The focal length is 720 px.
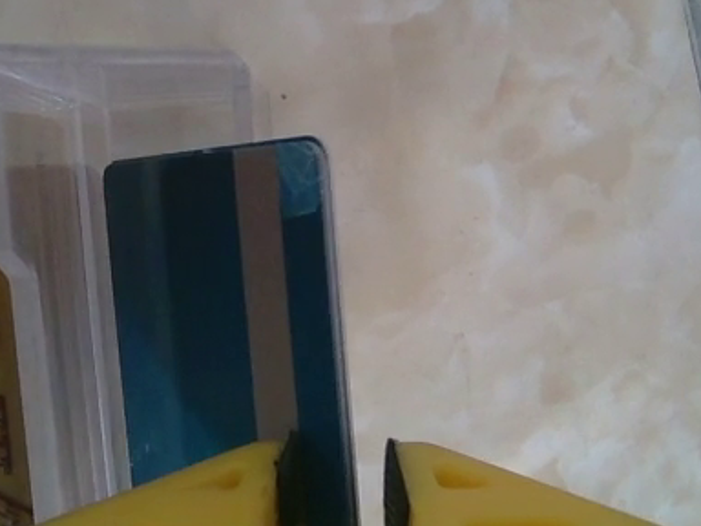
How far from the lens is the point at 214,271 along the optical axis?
0.099 metres

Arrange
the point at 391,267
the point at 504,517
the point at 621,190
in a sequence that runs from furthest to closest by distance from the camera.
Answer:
the point at 621,190 > the point at 391,267 > the point at 504,517

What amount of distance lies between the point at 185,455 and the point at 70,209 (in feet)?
0.164

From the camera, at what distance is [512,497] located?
0.075 meters

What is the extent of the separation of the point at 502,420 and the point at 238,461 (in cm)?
10.7

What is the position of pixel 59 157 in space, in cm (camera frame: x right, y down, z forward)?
(-5.2, -1.9, 12.7)

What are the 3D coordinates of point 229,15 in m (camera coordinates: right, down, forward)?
(-0.024, -0.050, 0.141)

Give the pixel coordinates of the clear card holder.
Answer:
[48,105]

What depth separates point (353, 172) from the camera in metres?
0.156

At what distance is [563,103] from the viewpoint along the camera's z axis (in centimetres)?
17.8

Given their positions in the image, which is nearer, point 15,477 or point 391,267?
point 15,477

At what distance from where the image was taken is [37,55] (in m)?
0.126

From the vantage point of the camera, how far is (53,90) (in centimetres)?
12.7

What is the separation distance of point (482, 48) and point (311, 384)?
10.5 cm

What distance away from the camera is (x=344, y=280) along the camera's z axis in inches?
6.17

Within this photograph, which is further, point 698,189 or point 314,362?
point 698,189

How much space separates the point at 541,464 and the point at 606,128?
0.087 metres

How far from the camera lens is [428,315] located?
16.7cm
